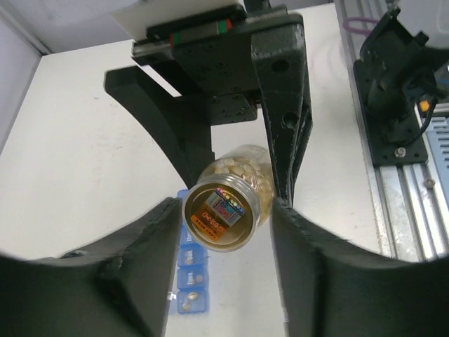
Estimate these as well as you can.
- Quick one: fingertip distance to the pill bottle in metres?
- roughly 0.014 metres
